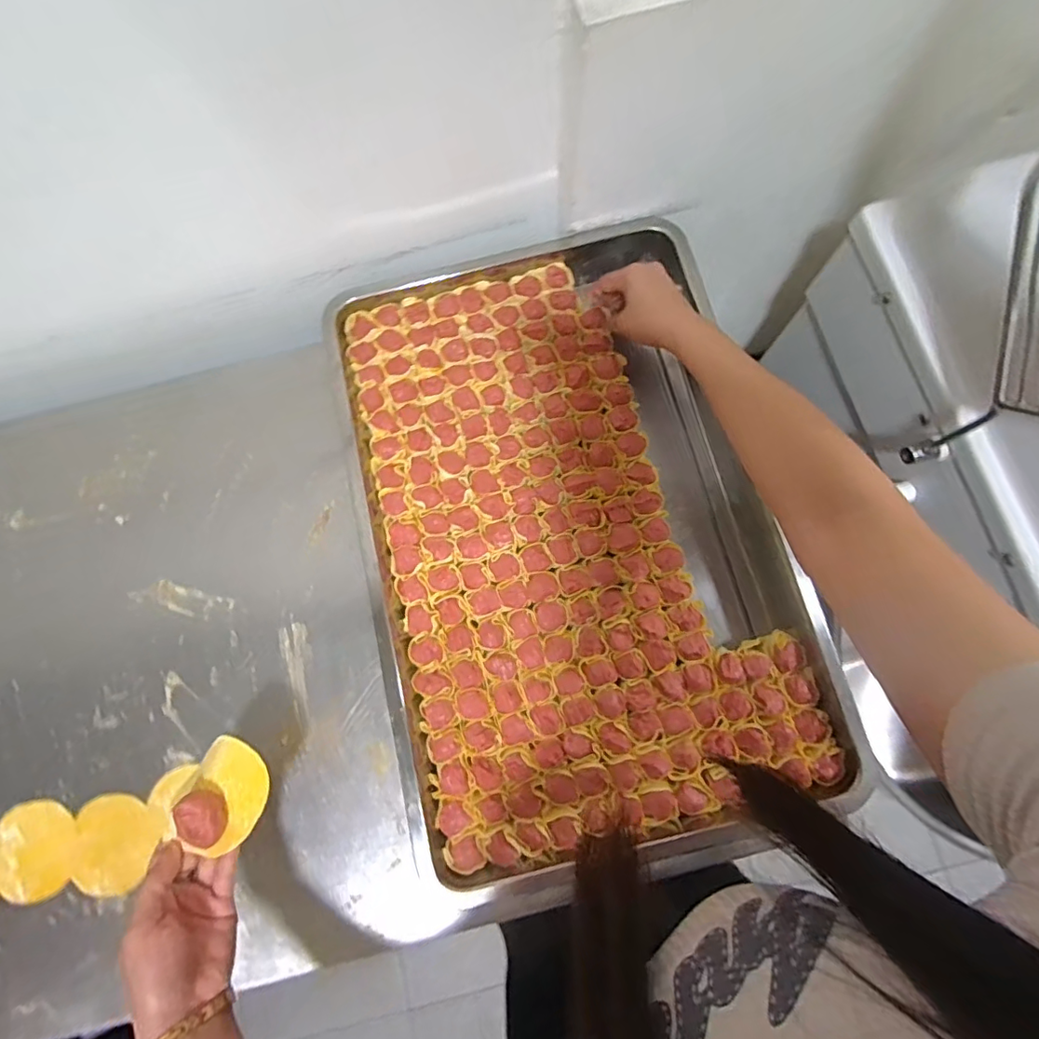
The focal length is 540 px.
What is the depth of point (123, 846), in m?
0.498
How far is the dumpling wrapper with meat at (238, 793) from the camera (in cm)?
40.2
